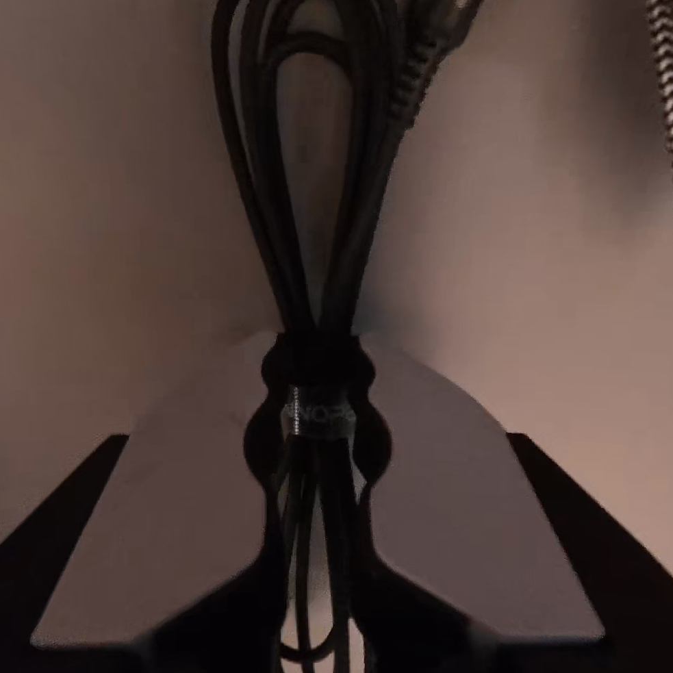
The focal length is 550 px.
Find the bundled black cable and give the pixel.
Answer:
(313, 155)

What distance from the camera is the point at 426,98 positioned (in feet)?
0.448

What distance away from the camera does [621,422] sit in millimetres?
154

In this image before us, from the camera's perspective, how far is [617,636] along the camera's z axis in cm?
6.2

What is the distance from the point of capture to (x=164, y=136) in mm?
144

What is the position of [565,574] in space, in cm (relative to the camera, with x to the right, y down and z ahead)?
(3.0, 3.1, 6.9)

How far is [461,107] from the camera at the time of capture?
0.448 ft

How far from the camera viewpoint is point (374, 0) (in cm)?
12.5

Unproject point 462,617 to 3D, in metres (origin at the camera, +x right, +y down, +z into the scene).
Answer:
(0.015, 0.034, 0.064)

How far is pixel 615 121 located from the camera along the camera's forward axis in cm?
13.5

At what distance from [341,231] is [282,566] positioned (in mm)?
77

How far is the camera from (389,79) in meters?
0.124
